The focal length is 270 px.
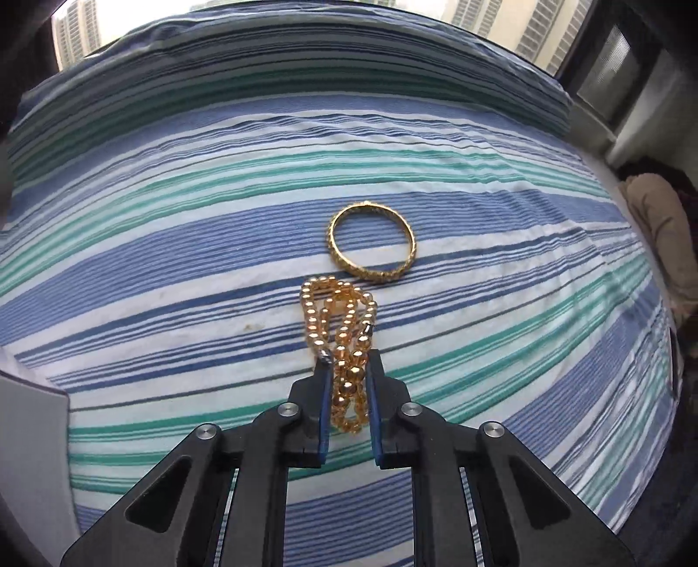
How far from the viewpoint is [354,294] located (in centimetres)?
16.3

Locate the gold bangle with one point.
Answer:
(372, 244)

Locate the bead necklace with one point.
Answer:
[340, 323]

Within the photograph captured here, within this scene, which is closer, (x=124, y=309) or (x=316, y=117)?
(x=124, y=309)

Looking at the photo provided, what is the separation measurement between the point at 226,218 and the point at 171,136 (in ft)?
0.546

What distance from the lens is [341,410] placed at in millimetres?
115

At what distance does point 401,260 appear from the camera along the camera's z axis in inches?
7.57

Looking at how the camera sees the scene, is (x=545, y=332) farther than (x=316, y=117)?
No

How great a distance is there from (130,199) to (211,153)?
92mm

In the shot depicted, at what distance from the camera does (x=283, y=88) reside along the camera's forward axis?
0.923ft

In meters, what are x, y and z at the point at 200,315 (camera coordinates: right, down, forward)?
(-0.092, 0.017, 0.152)

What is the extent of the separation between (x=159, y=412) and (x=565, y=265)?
0.381m

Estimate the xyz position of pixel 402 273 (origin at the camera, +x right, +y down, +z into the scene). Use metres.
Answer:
(0.039, -0.010, 0.185)

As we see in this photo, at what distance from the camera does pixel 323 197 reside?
0.679 feet

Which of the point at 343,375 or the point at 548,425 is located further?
the point at 548,425

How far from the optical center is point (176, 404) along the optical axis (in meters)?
0.126

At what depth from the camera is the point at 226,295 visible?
0.161m

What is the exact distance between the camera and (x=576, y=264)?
0.233 meters

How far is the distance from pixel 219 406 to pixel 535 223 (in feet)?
1.096
